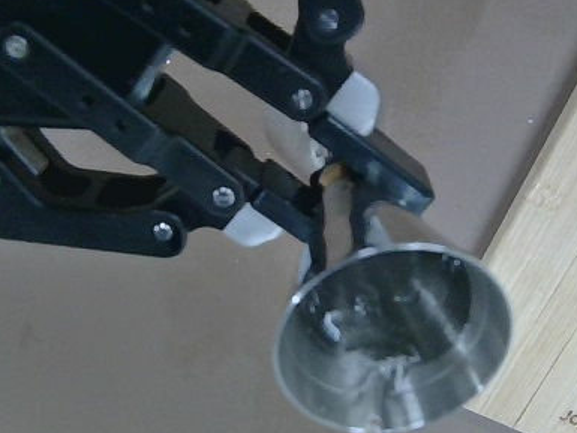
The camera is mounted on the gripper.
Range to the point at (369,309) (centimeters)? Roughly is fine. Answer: 14 centimeters.
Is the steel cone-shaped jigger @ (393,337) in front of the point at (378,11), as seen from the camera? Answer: Yes.
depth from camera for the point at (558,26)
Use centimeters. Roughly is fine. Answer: 35 centimeters.
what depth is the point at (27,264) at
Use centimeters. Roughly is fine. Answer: 47 centimeters.
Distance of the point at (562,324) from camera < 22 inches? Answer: Yes.
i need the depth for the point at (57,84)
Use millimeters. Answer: 154 millimeters.
